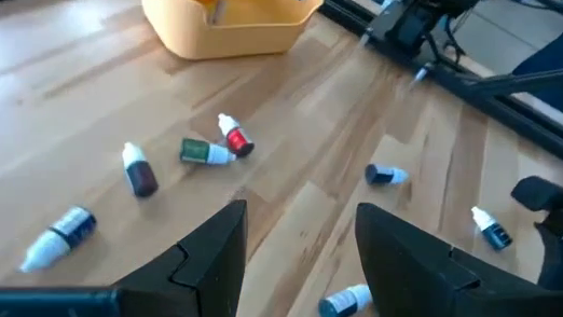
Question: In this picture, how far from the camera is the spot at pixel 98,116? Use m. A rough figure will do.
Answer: 0.31m or so.

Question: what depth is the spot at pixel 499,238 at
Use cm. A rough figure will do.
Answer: Maybe 36cm.

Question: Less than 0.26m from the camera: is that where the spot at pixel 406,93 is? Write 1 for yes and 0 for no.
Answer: 0

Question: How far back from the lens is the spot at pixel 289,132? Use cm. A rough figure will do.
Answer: 38cm.

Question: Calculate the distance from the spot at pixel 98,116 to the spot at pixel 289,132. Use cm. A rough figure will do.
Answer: Roughly 19cm.

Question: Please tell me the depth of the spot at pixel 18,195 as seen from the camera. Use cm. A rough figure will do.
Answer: I'd estimate 24cm.

